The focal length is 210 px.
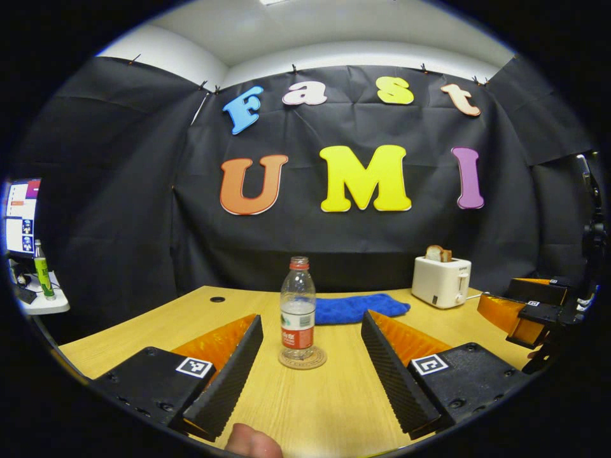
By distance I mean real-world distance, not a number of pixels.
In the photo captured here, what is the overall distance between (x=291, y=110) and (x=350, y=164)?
41.3 centimetres

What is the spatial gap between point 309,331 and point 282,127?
824mm

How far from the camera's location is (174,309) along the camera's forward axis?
41.6cm

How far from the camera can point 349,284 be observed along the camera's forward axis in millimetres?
631

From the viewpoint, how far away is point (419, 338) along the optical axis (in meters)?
0.09

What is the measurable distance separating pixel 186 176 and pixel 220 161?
0.17 m

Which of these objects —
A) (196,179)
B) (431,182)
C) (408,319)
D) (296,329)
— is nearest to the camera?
(296,329)

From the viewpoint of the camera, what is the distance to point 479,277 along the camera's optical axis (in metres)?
0.57

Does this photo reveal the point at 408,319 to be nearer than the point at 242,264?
Yes

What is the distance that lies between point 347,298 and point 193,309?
1.398ft

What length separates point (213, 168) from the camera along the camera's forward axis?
29.89 inches

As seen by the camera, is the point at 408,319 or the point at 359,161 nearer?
the point at 408,319

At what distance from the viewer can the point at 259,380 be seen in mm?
207

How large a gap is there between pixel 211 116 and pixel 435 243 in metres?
1.22

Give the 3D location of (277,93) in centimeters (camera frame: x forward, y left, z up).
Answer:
(77.8, 14.7, 76.6)

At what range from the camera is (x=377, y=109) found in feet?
2.17

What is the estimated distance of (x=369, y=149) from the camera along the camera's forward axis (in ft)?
2.15

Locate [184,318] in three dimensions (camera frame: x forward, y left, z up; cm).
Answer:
(37.8, 29.8, -24.3)

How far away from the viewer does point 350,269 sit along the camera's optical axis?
627mm

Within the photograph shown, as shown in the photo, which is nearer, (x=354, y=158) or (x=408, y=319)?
(x=408, y=319)

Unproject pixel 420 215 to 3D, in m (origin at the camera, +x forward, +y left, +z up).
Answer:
(0.598, -0.386, 0.054)

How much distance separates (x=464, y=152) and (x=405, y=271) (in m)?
0.59

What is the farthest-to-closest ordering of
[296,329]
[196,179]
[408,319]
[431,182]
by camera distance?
1. [196,179]
2. [431,182]
3. [408,319]
4. [296,329]
